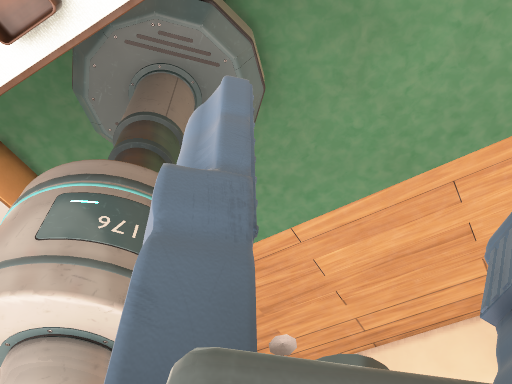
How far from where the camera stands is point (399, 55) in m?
1.346

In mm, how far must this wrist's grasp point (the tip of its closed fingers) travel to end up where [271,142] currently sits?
1392

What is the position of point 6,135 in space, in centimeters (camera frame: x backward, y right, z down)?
(-150.8, -84.4, -19.1)

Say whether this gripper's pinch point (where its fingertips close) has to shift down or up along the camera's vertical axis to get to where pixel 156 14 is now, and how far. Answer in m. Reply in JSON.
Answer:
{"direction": "up", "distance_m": 0.406}

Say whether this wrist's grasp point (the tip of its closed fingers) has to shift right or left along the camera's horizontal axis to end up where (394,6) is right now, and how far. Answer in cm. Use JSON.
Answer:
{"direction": "right", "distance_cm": 39.5}

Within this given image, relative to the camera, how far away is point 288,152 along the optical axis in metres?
1.558

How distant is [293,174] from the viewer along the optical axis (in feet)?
5.305

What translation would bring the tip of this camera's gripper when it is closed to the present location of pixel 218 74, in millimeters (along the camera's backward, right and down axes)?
(-1020, -94, -286)

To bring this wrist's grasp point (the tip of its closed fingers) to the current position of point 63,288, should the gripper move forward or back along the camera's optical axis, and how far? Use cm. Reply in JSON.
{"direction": "forward", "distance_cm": 33.0}

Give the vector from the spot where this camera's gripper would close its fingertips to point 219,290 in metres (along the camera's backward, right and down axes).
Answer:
(0.079, -0.001, 0.038)

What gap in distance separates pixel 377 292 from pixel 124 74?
1.476 metres

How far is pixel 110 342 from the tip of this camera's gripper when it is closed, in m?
0.450

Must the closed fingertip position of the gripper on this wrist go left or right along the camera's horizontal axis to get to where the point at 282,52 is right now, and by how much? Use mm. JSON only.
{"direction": "right", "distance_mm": 84}

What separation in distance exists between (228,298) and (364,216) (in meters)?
1.745

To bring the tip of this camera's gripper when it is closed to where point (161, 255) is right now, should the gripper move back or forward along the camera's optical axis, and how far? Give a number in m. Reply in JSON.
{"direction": "back", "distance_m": 0.076}

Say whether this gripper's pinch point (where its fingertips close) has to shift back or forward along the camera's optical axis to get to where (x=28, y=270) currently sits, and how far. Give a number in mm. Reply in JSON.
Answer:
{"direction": "forward", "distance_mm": 348}

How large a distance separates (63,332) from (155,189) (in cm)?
49.1

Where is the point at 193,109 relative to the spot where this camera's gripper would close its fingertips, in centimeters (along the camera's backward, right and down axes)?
(-102.5, -16.0, -19.5)

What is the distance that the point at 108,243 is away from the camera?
1.778ft

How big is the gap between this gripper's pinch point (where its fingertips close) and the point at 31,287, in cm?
42.3
